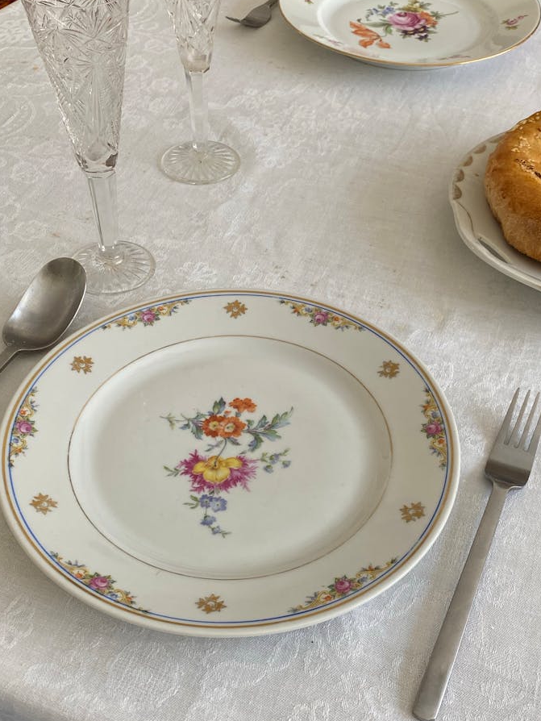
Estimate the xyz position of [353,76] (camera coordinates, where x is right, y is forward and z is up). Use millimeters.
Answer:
(96, 941, 329)

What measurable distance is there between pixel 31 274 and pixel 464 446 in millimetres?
377

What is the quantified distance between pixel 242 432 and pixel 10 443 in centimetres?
15

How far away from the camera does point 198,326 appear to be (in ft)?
1.97

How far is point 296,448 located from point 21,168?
0.45 m

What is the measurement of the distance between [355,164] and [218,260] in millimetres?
205

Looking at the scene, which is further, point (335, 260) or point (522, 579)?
point (335, 260)

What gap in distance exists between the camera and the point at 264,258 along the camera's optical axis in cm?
70

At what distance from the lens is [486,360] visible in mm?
614

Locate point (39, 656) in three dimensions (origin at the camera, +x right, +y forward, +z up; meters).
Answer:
(-0.12, 0.43, -0.16)

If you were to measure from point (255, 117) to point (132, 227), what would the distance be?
9.0 inches

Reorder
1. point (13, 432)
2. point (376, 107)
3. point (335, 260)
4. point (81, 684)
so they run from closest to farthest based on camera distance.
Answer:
point (81, 684)
point (13, 432)
point (335, 260)
point (376, 107)

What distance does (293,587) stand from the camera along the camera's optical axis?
1.44 ft

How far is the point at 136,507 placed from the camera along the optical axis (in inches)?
19.4

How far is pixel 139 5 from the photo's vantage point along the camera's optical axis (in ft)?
3.48

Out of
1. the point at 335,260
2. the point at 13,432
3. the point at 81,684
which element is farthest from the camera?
the point at 335,260

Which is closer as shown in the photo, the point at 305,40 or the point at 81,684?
the point at 81,684

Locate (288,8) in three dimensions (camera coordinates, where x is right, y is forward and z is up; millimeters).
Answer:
(21, 982, 426)

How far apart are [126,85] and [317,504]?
0.61m

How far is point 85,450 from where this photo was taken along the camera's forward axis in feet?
1.73

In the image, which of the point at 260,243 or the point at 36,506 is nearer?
the point at 36,506

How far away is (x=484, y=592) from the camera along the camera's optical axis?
46cm

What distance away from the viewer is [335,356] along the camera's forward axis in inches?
22.8
